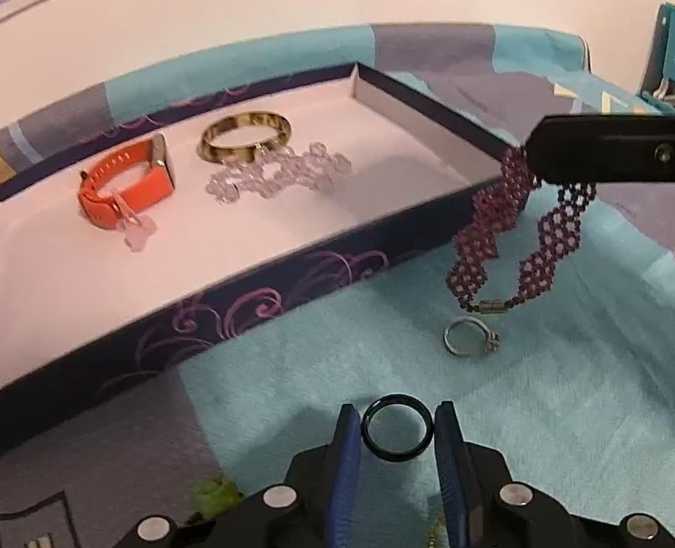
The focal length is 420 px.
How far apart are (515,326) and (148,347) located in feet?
0.469

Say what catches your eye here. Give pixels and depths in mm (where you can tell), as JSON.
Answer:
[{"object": "gold chain", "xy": [432, 544]}, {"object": "dark blue tray", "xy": [268, 306], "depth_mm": 160}, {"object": "purple beaded bracelet", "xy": [518, 238]}, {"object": "gold bangle", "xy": [245, 136]}, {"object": "clear crystal bracelet", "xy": [281, 176]}, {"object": "silver ring", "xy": [470, 339]}]

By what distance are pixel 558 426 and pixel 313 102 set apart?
0.278m

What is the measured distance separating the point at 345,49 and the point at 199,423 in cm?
35.5

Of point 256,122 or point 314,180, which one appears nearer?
point 314,180

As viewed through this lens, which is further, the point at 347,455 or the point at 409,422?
the point at 409,422

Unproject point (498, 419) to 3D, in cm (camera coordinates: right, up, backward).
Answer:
(5.6, -5.1, -13.2)

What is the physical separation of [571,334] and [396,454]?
0.093 meters

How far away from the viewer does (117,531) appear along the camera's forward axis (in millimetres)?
106

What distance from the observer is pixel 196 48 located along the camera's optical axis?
1.045ft

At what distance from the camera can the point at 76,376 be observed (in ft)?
0.412

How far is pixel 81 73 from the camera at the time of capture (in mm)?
277

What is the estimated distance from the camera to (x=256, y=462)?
126mm

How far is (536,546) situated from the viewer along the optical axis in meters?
0.054

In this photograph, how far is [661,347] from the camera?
0.483 feet

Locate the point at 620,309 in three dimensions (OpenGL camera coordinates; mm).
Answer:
(132, -14, -164)

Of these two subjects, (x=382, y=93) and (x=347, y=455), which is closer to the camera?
(x=347, y=455)

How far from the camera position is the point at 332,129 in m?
0.280
